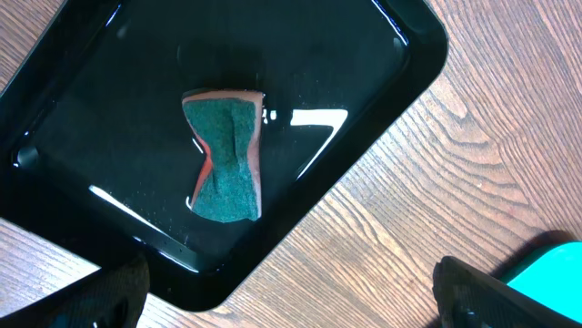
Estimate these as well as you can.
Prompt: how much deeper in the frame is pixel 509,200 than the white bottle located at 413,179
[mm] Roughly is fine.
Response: not visible

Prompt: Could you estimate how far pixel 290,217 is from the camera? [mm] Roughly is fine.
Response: 223

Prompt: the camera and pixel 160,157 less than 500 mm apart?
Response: yes

